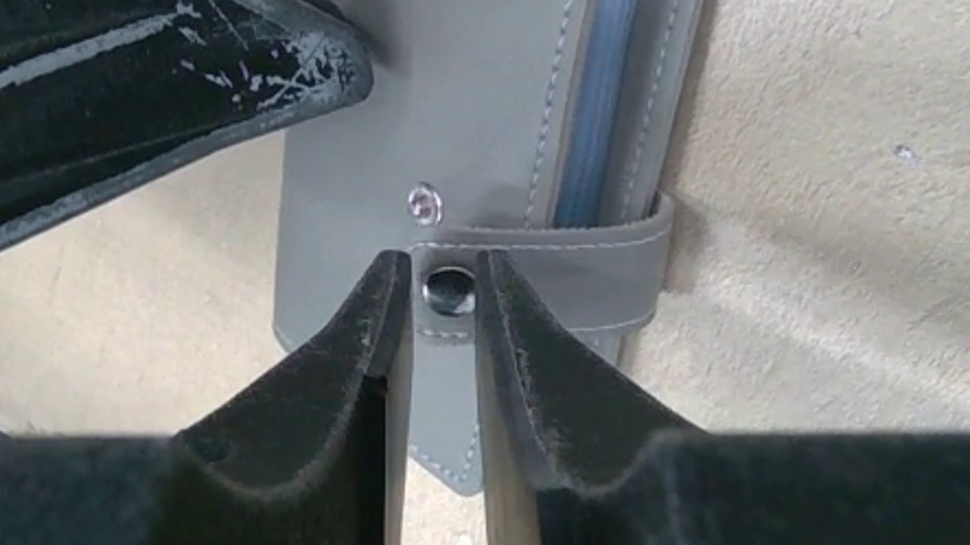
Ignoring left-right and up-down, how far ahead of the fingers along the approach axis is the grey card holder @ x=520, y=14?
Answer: 0.031 m
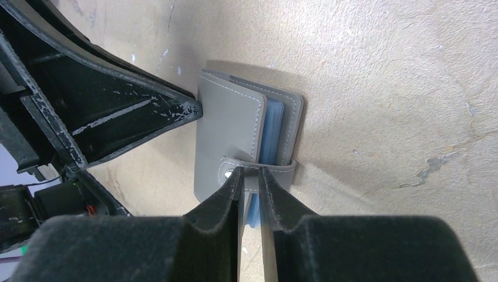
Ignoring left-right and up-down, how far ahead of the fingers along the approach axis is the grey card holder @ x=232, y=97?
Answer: 0.039 m
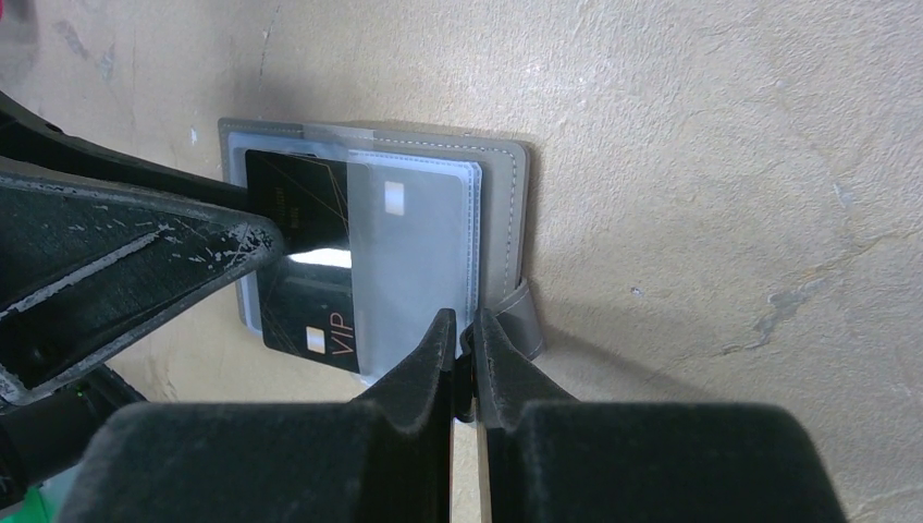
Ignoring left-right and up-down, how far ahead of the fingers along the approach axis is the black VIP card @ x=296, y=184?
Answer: 0.053 m
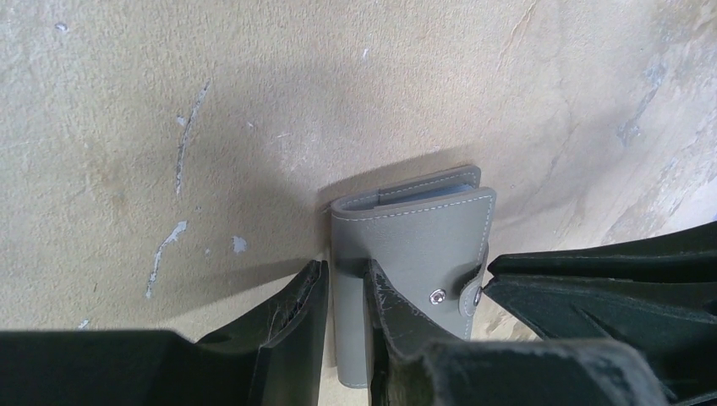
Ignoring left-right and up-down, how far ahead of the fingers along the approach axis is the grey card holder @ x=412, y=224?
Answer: 0.016 m
